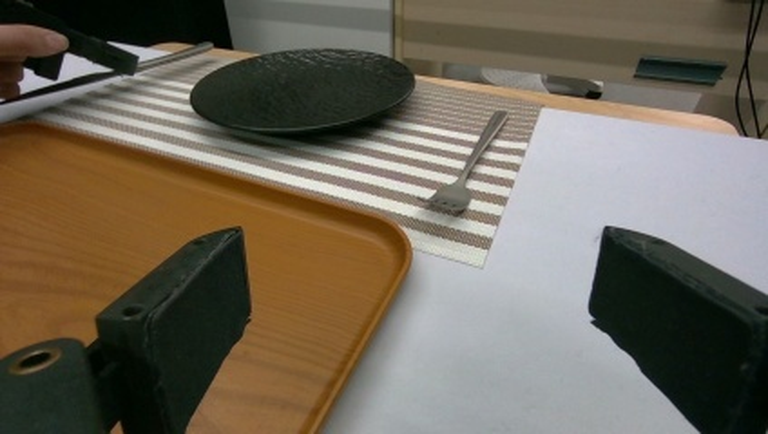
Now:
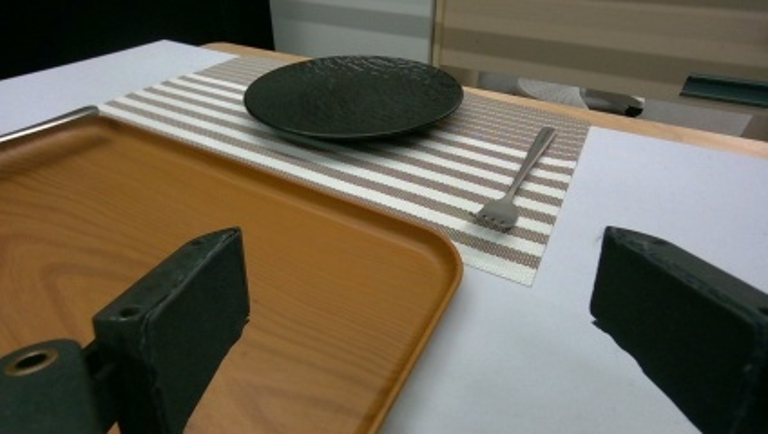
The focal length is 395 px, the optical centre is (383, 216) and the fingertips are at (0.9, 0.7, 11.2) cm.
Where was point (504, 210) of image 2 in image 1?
[456, 194]
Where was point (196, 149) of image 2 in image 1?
[140, 151]
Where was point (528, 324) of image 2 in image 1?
[479, 305]
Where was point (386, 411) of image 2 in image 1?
[331, 405]
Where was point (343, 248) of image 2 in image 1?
[293, 243]
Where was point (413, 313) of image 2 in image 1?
[363, 302]
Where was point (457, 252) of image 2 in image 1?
[406, 238]
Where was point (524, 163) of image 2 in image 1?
[476, 146]
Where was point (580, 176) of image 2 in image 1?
[532, 156]
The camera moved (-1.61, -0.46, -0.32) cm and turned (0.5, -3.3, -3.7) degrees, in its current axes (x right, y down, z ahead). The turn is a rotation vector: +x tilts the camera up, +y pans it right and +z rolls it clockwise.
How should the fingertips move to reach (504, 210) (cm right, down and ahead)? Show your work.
Match in image 1: (456, 194)
Lens distortion: small
Without the rotation = (456, 194) rotated by (-0.5, 3.3, 3.7) degrees = (481, 203)
Disparity in x = 481 - 504 = -23 px
Pixels from centre = 481 - 383 = 98 px
Depth = (focal length * move right - pixels from centre * move ahead) / disparity = (395 * (-1.61) - 98 * (-0.32)) / (-23) = (-635.95 - (-31.36)) / (-23) = -604.59 / (-23) = 26.3 cm
Right of the camera = (x - centre x) * depth / focal length = (504 - 383) * 26.3 / 395 = 8.1 cm
Down from the camera = (y - centre y) * depth / focal length = (210 - 216) * 26.3 / 395 = -0.4 cm
Offset = (right, down, depth) - fingertips = (8.1, -0.4, 26.3) - (0.9, 0.7, 11.2) = (7.2, -1.1, 15.1) cm
Between the fingers? no
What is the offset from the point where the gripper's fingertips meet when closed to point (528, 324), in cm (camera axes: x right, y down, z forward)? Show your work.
Match in image 1: (479, 305)
Lens distortion: small
Without the rotation = (479, 305) rotated by (-0.5, 3.3, 3.7) degrees = (497, 317)
Disparity in x = 497 - 528 = -31 px
Pixels from centre = 497 - 383 = 114 px
Depth = (focal length * move right - pixels from centre * move ahead) / disparity = (395 * (-1.61) - 114 * (-0.32)) / (-31) = (-635.95 - (-36.48)) / (-31) = -599.47 / (-31) = 19.3 cm
Right of the camera = (x - centre x) * depth / focal length = (528 - 383) * 19.3 / 395 = 7.1 cm
Down from the camera = (y - centre y) * depth / focal length = (324 - 216) * 19.3 / 395 = 5.3 cm
Offset = (right, down, depth) - fingertips = (7.1, 5.3, 19.3) - (0.9, 0.7, 11.2) = (6.2, 4.6, 8.1) cm
Between the fingers? no
